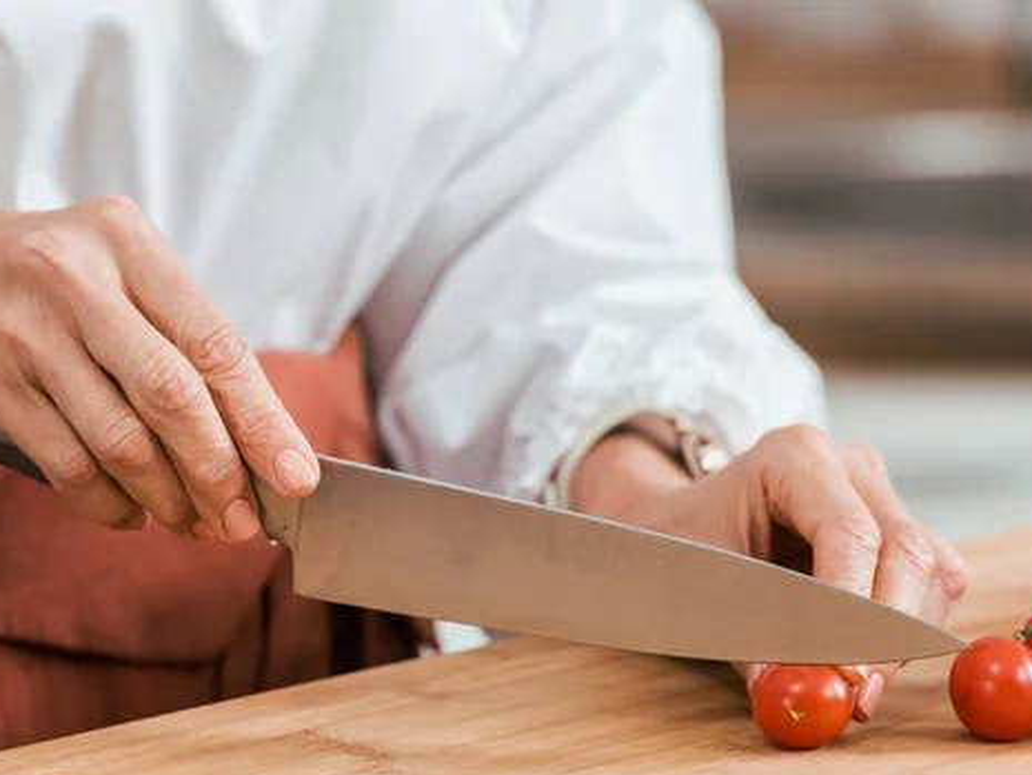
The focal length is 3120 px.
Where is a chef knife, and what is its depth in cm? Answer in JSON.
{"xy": [509, 558], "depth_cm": 89.1}
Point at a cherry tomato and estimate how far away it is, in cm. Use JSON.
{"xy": [999, 689], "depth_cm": 85.8}
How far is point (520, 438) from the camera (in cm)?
105.4
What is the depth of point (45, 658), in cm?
97.2
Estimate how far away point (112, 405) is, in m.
0.86
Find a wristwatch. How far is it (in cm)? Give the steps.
Location: (660, 434)
Endpoints: (553, 474), (720, 436)
Size in pixels = √((720 - 553)² + (474 - 436)²) = 171 px
Physical size ≈ 5.7 cm
Depth = focal length · physical size / size in pixels = 3120 · 5.7 / 171 = 104.0 cm
